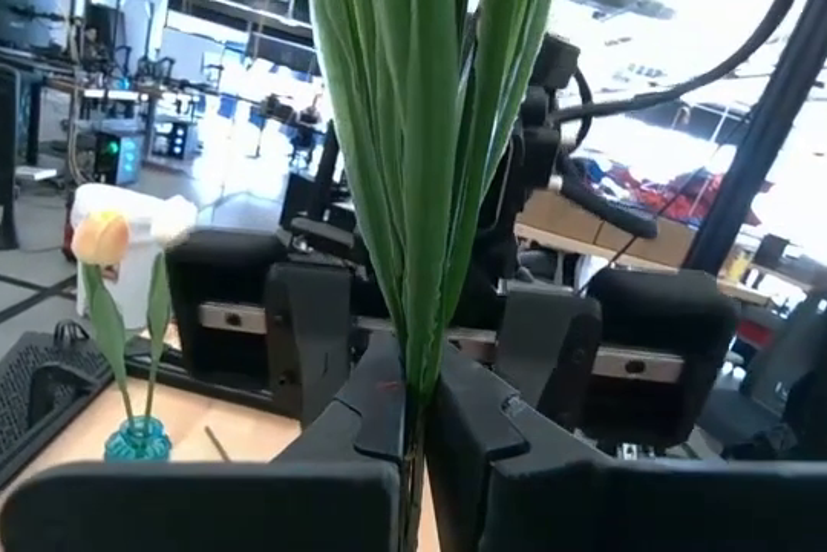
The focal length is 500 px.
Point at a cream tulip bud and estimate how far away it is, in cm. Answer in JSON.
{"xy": [101, 236], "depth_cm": 31.7}
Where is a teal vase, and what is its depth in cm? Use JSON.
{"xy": [138, 443], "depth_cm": 42.6}
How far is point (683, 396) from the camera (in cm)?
16.1
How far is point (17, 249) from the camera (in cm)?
310.2
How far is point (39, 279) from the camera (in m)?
2.803
